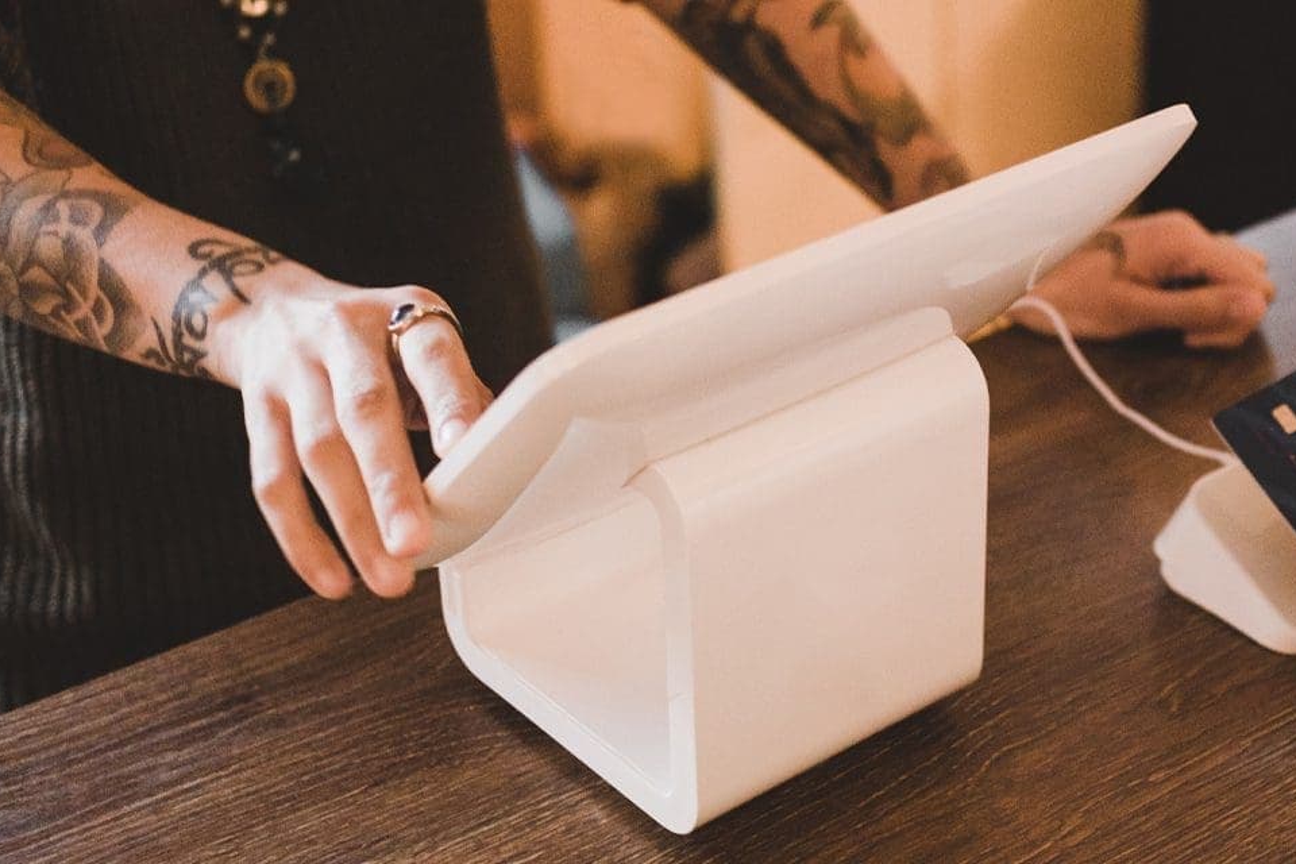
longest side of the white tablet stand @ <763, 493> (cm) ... 32.0
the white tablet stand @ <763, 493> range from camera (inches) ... 34.9
